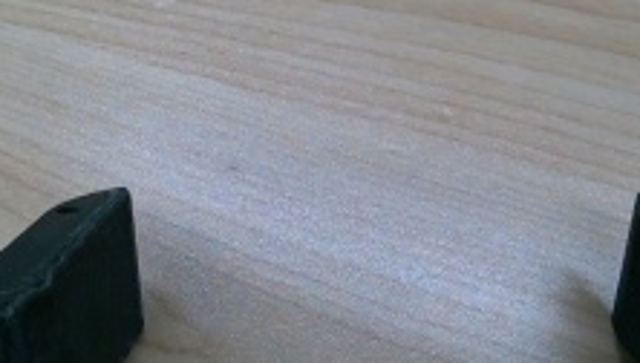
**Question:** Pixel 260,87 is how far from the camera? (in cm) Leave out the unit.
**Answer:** 12.5

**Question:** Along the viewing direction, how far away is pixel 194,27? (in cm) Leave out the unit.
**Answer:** 13.2

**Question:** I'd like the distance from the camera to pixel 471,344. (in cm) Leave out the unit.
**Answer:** 9.9

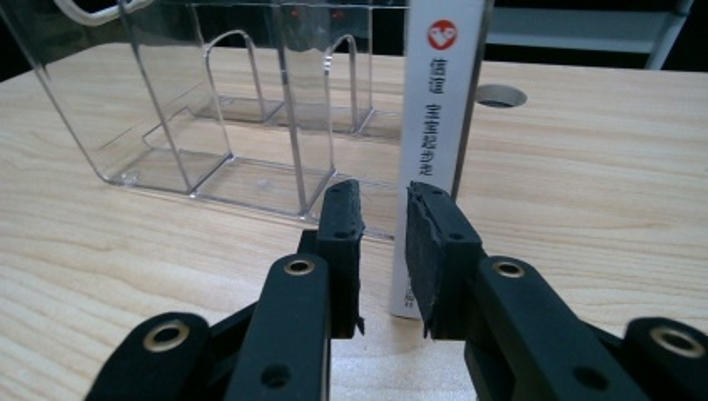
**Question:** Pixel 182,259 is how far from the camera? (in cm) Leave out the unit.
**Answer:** 19.8

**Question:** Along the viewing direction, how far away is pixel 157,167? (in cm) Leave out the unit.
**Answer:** 26.4

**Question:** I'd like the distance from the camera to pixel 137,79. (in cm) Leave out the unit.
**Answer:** 26.5

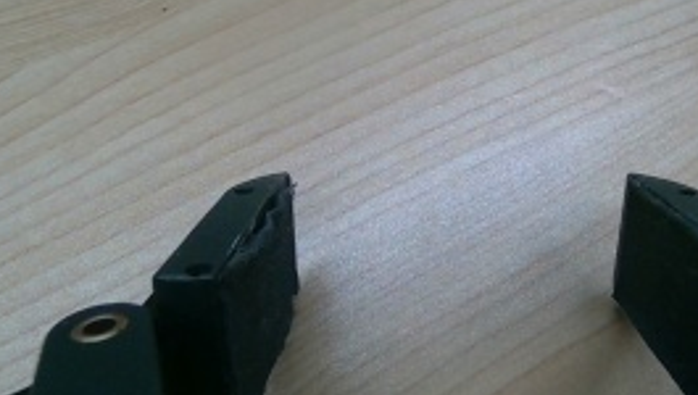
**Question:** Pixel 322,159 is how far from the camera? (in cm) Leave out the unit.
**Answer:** 12.6

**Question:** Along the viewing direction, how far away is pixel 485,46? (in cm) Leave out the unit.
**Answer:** 13.9

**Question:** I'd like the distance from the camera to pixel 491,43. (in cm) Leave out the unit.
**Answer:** 13.9

